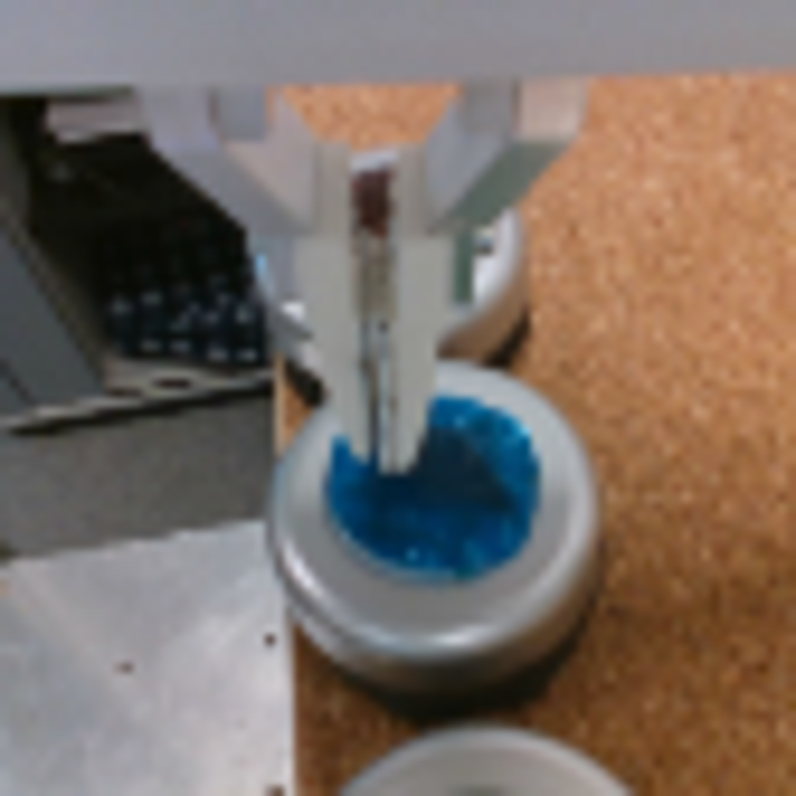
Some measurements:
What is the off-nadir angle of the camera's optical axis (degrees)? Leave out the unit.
36
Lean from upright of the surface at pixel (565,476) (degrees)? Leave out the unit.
75
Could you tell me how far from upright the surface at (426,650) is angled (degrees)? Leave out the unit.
31
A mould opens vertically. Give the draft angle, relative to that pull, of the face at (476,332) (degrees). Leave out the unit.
5
